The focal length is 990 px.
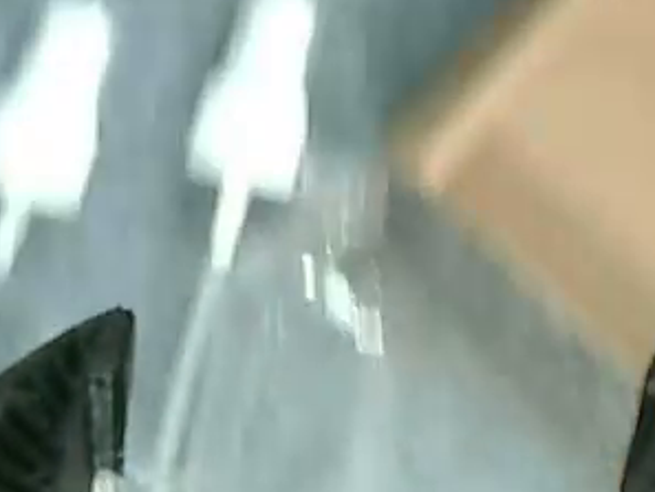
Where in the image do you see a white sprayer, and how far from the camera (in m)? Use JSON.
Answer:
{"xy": [256, 80], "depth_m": 0.195}

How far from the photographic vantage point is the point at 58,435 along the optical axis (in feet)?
0.34

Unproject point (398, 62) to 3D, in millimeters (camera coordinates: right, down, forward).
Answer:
(15, -39, 213)

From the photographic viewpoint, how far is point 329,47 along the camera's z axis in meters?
0.21

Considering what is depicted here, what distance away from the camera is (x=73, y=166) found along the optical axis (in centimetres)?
20.8

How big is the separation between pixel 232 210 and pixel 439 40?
0.06 m

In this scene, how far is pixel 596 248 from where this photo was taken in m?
0.22

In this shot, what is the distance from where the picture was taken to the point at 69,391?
4.35 inches

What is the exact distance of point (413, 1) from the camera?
21.0 cm

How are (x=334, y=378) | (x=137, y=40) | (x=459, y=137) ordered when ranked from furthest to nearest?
(x=334, y=378) → (x=137, y=40) → (x=459, y=137)

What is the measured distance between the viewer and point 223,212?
0.22 meters

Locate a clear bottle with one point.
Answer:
[312, 358]

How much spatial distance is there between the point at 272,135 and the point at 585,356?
8.9cm

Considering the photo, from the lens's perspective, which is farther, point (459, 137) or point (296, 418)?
point (296, 418)

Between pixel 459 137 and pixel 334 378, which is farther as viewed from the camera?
pixel 334 378

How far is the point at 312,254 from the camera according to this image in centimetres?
22.1

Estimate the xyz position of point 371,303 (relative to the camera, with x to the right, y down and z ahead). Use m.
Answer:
(0.010, 0.013, 0.225)
